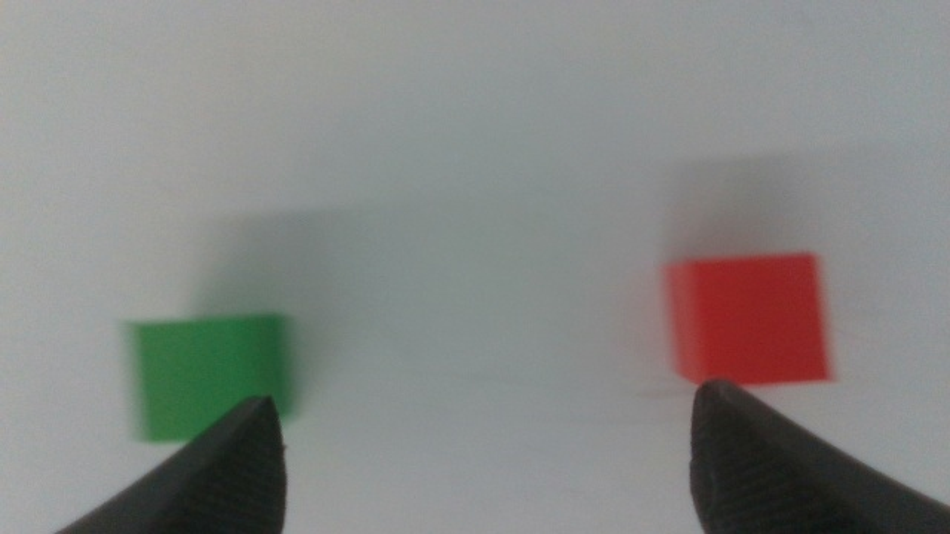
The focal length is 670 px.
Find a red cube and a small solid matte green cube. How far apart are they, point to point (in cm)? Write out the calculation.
Red cube: at (744, 298), depth ≈ 24.1 cm
Small solid matte green cube: at (213, 361), depth ≈ 27.2 cm
Offset across the image ≈ 20.4 cm
Depth offset = 27.2 - 24.1 = 3.1 cm
Total distance = sqrt(offset across the image^2 + depth offset^2) = sqrt(20.4^2 + 3.1^2) = 20.6 cm
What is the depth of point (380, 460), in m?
0.314
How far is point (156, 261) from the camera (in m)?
0.329
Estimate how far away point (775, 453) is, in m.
0.090
